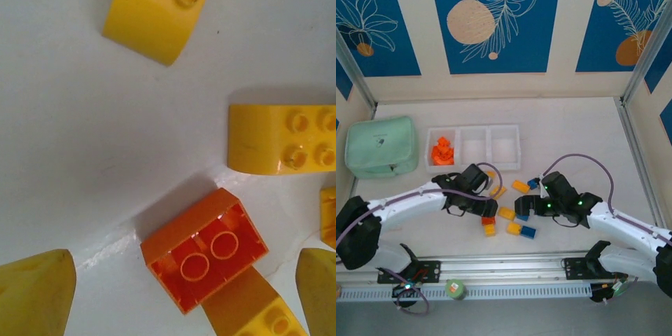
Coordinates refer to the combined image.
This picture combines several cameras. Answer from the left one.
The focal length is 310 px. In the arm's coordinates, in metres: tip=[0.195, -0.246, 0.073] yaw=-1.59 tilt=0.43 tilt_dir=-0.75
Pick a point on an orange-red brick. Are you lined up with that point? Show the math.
Orange-red brick: at (203, 259)
Spot straight below the gripper: (150, 209)
Gap right in the picture ~ 0.018 m
Gap up in the picture ~ -0.018 m
Picture right, in the arm's axes = (cos(yaw), sin(yaw)) = (cos(-1.59), sin(-1.59)) = (-0.019, -1.000)
Picture up, in the arm's axes = (-sin(yaw), cos(yaw)) = (1.000, -0.019)
Move = gap right * picture right + gap up * picture up = 0.018 * (-0.019, -1.000) + (-0.018) * (1.000, -0.019) = (-0.018, -0.018) m
New position = tip + move = (0.195, -0.246) + (-0.018, -0.018) = (0.177, -0.264) m
Length of the move = sqrt((-0.018)**2 + (-0.018)**2) = 0.025 m
Lined up (within 0.02 m)? 0.025 >= 0.02, so no
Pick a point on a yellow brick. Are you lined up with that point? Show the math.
Yellow brick: at (254, 319)
Spot straight below the gripper: (150, 209)
Gap right in the picture ~ 0.035 m
Gap up in the picture ~ -0.039 m
Picture right, in the arm's axes = (cos(yaw), sin(yaw)) = (cos(-1.59), sin(-1.59)) = (-0.019, -1.000)
Picture up, in the arm's axes = (-sin(yaw), cos(yaw)) = (1.000, -0.019)
Move = gap right * picture right + gap up * picture up = 0.035 * (-0.019, -1.000) + (-0.039) * (1.000, -0.019) = (-0.040, -0.034) m
New position = tip + move = (0.195, -0.246) + (-0.040, -0.034) = (0.155, -0.280) m
Length of the move = sqrt((-0.040)**2 + (-0.034)**2) = 0.052 m
Lined up (within 0.02 m)? 0.052 >= 0.02, so no
